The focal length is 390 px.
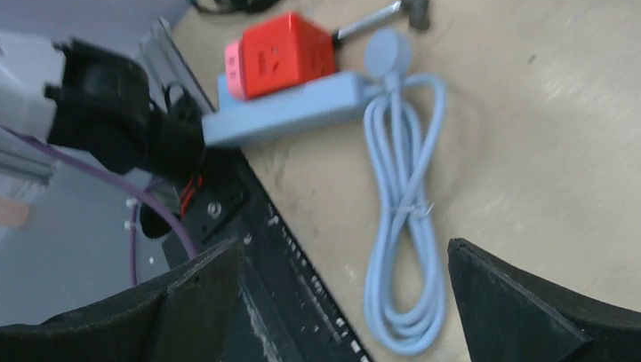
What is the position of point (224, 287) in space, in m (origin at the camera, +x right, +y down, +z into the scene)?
(-0.032, 0.036, 0.133)

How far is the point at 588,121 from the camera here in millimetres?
226

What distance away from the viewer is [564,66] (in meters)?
0.25

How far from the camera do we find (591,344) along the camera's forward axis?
6.1 cm

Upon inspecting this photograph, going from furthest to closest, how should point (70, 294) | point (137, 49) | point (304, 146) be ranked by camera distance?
point (137, 49) → point (70, 294) → point (304, 146)

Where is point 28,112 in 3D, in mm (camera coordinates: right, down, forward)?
(-209, -49, 292)

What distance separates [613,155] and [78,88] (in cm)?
37.2

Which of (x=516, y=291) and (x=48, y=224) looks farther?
(x=48, y=224)

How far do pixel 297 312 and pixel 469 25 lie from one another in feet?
0.87

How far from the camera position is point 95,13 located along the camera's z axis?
0.56m

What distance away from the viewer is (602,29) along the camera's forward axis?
23.9 centimetres

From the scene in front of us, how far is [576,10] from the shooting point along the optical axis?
253 mm

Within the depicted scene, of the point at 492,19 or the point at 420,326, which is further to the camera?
the point at 492,19

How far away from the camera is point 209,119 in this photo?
1.220 ft

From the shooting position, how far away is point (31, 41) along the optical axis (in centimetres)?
30.4

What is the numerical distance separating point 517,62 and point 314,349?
0.836 ft

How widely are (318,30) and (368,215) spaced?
0.17 meters

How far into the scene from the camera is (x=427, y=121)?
0.962 feet

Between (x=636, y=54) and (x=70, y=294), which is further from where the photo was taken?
(x=70, y=294)

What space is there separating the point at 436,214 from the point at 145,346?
217 mm

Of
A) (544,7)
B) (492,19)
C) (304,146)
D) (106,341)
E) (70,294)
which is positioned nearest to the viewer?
(106,341)

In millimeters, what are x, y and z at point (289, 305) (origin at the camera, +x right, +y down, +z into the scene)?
(-24, 99, 308)

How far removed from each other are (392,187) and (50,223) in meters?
0.58
